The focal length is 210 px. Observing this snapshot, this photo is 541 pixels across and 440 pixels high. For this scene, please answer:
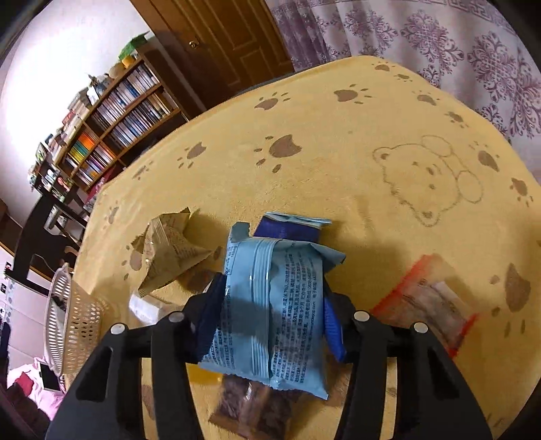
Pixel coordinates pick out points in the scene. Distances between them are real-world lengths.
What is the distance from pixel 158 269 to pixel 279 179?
0.148 m

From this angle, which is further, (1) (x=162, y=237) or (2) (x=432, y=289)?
(1) (x=162, y=237)

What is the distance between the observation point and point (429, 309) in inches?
3.38

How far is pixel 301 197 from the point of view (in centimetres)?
19.3

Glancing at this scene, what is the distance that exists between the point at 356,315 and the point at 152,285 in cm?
16.6

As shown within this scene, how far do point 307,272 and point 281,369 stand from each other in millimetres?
51

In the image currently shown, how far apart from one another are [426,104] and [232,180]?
0.289 meters

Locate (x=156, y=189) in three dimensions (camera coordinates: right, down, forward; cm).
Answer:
(-19.1, -5.7, 31.2)

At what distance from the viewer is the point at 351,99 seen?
0.801ft

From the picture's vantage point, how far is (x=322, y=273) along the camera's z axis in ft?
0.363

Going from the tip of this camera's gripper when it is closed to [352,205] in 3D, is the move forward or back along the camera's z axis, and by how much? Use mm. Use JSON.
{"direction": "forward", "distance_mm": 38}

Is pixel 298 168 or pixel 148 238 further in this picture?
pixel 298 168

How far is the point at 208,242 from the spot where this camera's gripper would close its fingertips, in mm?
103

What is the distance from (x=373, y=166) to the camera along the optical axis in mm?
178

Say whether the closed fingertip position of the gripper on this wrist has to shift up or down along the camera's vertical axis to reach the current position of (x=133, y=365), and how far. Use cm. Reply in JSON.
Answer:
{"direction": "down", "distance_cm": 1.7}

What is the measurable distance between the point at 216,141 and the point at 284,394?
0.333 m

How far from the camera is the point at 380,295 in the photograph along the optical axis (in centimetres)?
12.4

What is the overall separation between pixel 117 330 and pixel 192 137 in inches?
14.75

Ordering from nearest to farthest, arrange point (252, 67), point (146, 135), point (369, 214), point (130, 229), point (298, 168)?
point (369, 214), point (298, 168), point (130, 229), point (252, 67), point (146, 135)

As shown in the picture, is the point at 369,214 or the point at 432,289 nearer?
the point at 432,289

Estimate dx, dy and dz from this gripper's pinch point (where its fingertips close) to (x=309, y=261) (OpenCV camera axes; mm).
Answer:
(20, -17, -23)

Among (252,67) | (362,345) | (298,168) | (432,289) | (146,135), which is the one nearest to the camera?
(362,345)

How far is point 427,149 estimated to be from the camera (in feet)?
0.530

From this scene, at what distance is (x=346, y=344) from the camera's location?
63 millimetres

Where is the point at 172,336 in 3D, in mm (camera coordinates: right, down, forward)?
(-35, 41, 61)

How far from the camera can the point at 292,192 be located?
200 millimetres

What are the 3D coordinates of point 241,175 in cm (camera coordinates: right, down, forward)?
(-3.3, -5.7, 24.2)
